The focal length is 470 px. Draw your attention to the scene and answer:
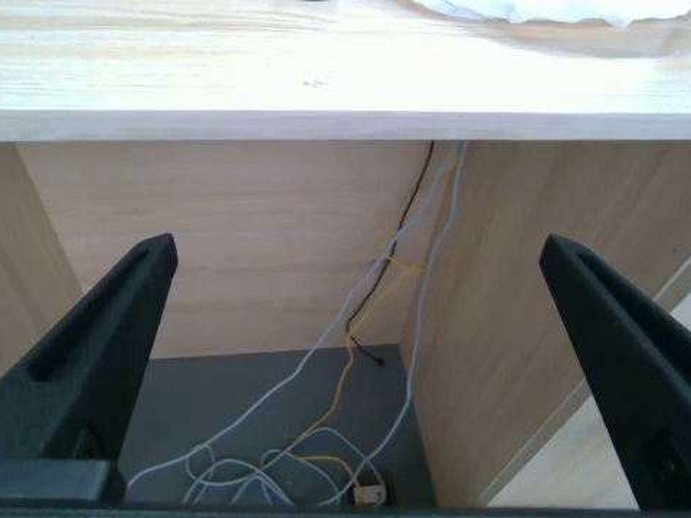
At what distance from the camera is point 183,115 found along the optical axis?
24.0cm

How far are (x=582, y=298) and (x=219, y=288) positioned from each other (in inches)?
37.60

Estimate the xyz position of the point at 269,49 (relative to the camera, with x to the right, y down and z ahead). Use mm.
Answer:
(-45, -122, 276)

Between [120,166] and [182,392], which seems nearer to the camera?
[120,166]

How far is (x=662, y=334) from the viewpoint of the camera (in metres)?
0.098

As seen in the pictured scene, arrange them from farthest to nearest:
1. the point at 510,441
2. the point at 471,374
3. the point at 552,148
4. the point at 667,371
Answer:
1. the point at 471,374
2. the point at 510,441
3. the point at 552,148
4. the point at 667,371

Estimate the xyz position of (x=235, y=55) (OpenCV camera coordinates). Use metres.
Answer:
(-0.064, -0.117, 0.271)

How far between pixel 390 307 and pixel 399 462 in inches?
13.86

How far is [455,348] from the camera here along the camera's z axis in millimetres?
900

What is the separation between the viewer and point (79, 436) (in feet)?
0.248

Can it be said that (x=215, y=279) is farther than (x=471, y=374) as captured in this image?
Yes

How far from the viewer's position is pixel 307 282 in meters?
1.033

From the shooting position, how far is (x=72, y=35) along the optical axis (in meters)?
0.278

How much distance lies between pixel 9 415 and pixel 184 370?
3.759ft

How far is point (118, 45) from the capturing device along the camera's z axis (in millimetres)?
273

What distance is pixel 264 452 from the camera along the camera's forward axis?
3.406 feet

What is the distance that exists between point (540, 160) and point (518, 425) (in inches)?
14.89

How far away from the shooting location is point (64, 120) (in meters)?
0.234

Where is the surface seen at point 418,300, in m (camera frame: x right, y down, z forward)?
(0.164, 0.096, 1.096)

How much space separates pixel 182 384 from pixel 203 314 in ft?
0.641

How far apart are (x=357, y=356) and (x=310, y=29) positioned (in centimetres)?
99.4

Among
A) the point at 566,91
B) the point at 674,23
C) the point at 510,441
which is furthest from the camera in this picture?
the point at 510,441

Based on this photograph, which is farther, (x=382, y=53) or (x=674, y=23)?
(x=674, y=23)
